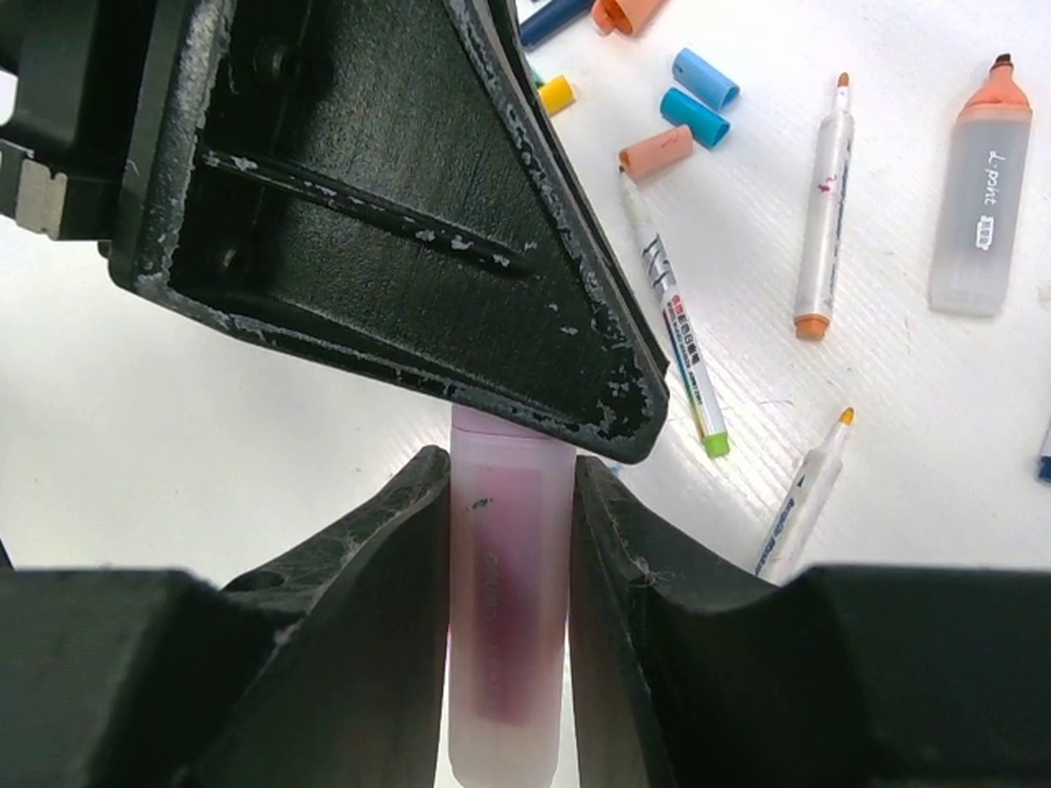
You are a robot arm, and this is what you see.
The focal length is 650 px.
Measured end to end, the orange-ended pen at pixel (x=991, y=135) is approximately 0.102 metres.
From the viewpoint of this photo, the blue cap at pixel (x=692, y=69) is 0.277 metres away.
Of the orange-ended pen at pixel (x=991, y=135) and the yellow cap at pixel (x=555, y=94), the one in front from the camera's view is the orange-ended pen.
